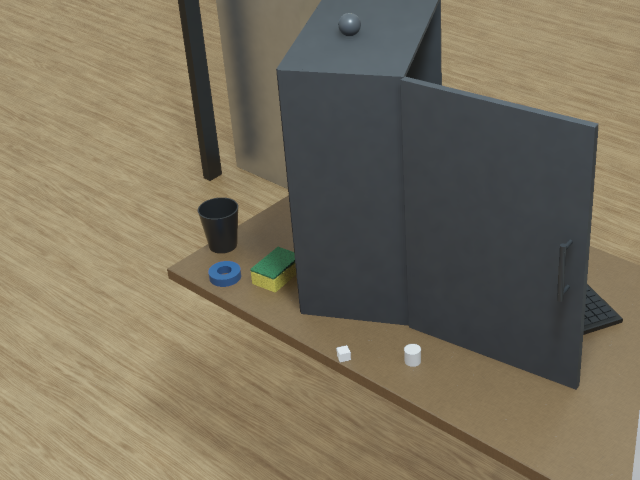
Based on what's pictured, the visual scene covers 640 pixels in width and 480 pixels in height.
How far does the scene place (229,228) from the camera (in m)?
2.56

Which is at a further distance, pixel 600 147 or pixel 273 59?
pixel 600 147

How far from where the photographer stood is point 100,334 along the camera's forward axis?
3533mm

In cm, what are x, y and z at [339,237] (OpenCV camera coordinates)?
(3.8, -0.5, 226.1)

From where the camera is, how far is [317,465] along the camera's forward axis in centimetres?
300.9

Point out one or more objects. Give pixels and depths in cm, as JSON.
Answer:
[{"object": "cup", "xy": [220, 223], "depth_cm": 254.3}, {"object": "sponge", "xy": [274, 269], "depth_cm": 246.5}]

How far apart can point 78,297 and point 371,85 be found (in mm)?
1912

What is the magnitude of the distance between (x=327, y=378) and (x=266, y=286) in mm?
884

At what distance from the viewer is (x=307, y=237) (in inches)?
89.82

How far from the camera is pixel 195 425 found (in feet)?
10.39

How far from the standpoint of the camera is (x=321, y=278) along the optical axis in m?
2.33

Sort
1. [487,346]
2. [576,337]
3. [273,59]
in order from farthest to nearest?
[273,59] → [487,346] → [576,337]

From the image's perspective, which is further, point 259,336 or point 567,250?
point 259,336

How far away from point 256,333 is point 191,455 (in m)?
0.53

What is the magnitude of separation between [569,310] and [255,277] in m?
0.72

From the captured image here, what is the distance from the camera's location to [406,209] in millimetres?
2171

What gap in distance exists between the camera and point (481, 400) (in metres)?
2.14

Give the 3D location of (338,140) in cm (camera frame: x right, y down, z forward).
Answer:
(3.4, -18.3, 213.8)
